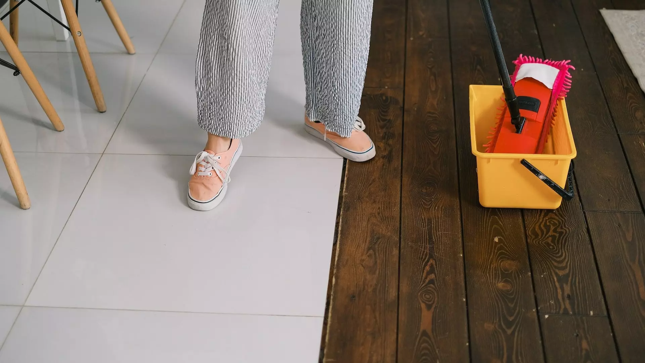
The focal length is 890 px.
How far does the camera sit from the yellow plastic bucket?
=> The distance from the camera to the yellow plastic bucket is 237 cm.
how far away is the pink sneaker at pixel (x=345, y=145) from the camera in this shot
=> The camera is separated from the pink sneaker at pixel (x=345, y=145) by 268 cm.
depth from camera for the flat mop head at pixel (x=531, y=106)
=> The distance from the camera to the flat mop head at pixel (x=531, y=106) comes out to 244 cm.
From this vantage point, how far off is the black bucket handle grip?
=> The range from the camera to the black bucket handle grip is 236 cm.
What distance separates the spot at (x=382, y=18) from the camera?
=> Relative to the camera, the spot at (x=382, y=18) sits at a depth of 340 cm.
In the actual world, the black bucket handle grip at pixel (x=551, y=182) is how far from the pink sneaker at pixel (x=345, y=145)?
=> The distance from the black bucket handle grip at pixel (x=551, y=182) to the pink sneaker at pixel (x=345, y=145) is 64 cm.
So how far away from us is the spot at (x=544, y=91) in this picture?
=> From where the picture was taken, the spot at (x=544, y=91) is about 247 cm away.
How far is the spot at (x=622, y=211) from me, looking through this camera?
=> From where the picture was taken, the spot at (x=622, y=211) is about 248 cm away.
